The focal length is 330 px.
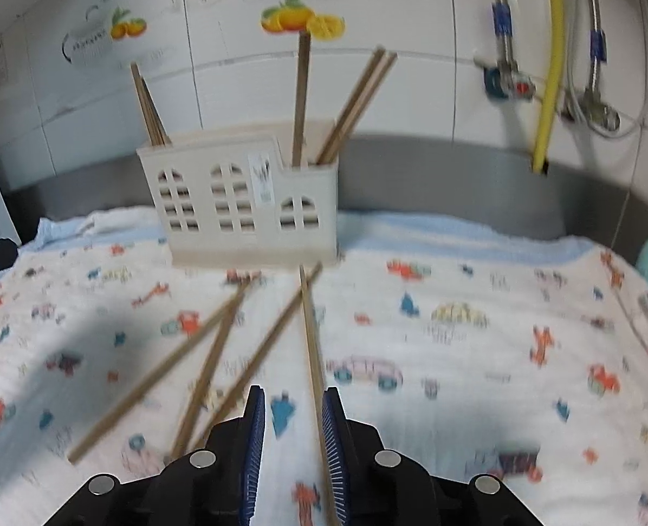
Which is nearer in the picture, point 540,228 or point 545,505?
point 545,505

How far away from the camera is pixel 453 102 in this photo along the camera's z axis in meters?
0.36

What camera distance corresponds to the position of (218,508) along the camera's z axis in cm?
5.6

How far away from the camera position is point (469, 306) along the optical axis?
290 millimetres

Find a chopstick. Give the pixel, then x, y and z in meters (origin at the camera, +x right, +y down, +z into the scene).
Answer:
(312, 335), at (-0.009, 0.057, 0.259)

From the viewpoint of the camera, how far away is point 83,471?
0.495ft

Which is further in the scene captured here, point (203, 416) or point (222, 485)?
point (203, 416)

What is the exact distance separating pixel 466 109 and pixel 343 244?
0.24m

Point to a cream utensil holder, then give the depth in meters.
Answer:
[242, 205], 0.307 meters

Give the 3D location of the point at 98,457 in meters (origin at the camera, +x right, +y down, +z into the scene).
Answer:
(-0.156, 0.130, 0.163)

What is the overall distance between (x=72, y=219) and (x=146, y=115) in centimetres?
32.1

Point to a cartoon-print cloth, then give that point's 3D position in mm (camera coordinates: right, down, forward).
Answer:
(480, 357), at (127, 71, 239)

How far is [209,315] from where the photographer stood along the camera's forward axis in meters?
0.29

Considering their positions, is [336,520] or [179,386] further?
[179,386]

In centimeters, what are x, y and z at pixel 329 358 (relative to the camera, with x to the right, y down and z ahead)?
(0.5, 7.1, 24.3)

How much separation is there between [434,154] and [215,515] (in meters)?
0.41

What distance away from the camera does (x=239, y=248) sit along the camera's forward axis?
1.099 feet

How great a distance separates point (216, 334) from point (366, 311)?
0.13 m

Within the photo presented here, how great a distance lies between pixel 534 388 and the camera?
0.21 meters

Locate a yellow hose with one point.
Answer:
(555, 65)

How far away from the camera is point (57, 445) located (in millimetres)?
163
